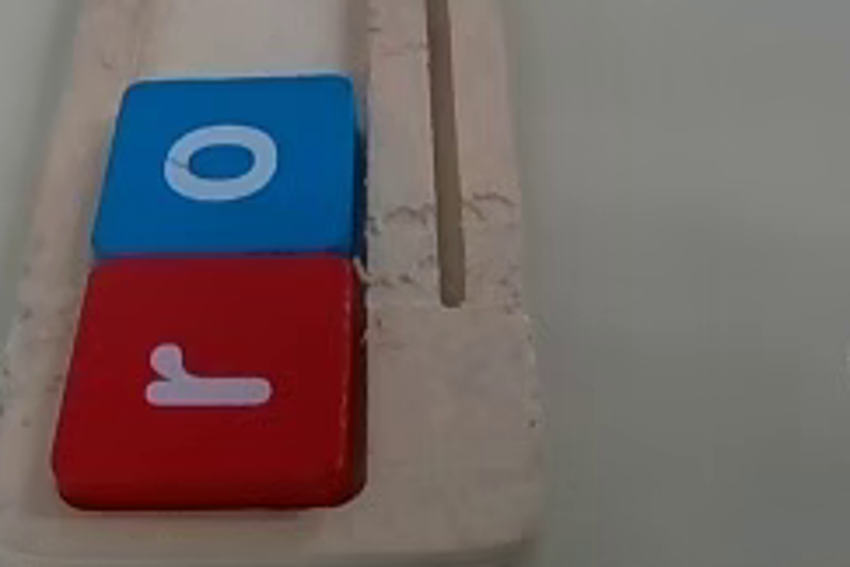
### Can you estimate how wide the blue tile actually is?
about 3.2 cm

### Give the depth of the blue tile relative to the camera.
about 17.4 cm

